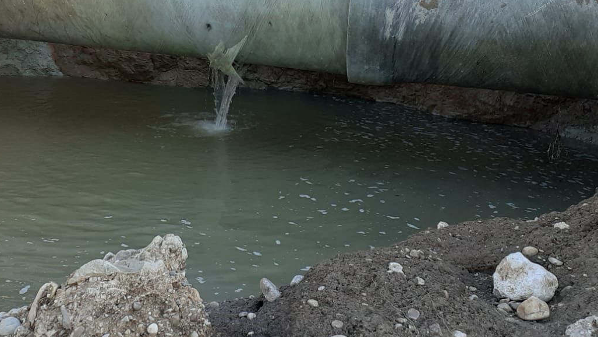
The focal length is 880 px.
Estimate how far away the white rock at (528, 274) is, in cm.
340.8
